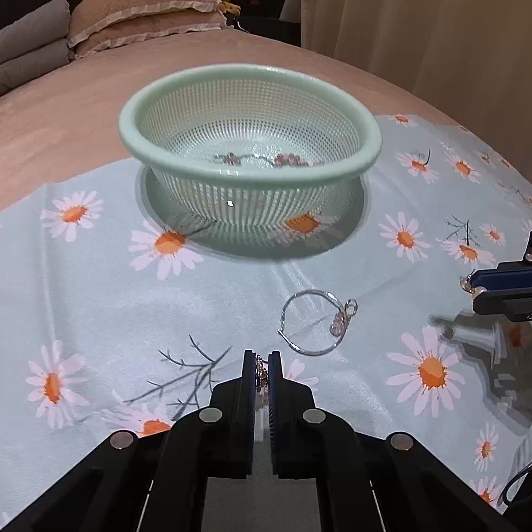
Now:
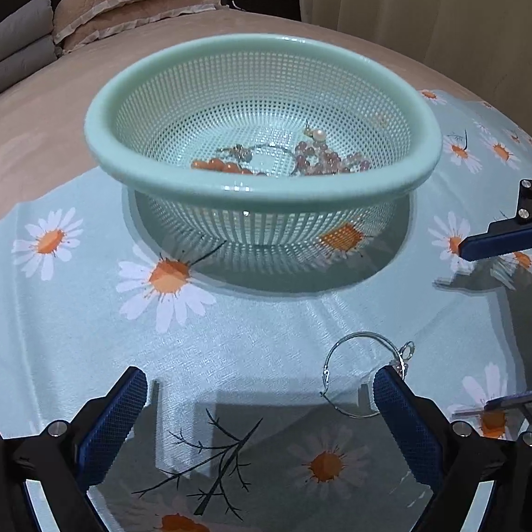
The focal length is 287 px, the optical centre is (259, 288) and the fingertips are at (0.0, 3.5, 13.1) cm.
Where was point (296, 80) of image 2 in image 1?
[279, 105]
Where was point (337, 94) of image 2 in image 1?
[311, 117]
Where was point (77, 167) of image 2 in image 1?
[98, 160]
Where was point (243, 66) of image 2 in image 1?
[239, 90]
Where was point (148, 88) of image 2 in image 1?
[165, 102]
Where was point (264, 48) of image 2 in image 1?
[256, 77]
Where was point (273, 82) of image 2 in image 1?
[261, 105]
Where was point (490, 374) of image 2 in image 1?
[427, 334]
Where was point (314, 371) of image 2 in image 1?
[274, 315]
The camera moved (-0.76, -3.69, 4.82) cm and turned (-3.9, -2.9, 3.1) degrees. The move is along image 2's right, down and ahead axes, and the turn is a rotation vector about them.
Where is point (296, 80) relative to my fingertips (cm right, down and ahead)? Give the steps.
Match in image 1: (279, 105)
Lens distortion: too large to triangulate
Estimated depth ≈ 20.0 cm
Right of the camera ≈ 3.2 cm
Down from the camera ≈ -18.1 cm
Offset = (right, down, depth) − fingertips = (3.2, -18.1, 20.0) − (0.0, 3.5, 13.1) = (3.2, -21.6, 6.9) cm
If I closed now, would that point be between the fingertips? no
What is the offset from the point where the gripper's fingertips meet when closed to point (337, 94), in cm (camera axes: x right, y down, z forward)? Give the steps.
Match in image 1: (311, 117)
Lens distortion: too large to triangulate
Estimated depth ≈ 19.3 cm
Right of the camera ≈ 6.5 cm
Down from the camera ≈ -16.2 cm
Offset = (right, down, depth) − fingertips = (6.5, -16.2, 19.3) − (0.0, 3.5, 13.1) = (6.5, -19.7, 6.2) cm
If I closed now, would that point be between the fingertips? no
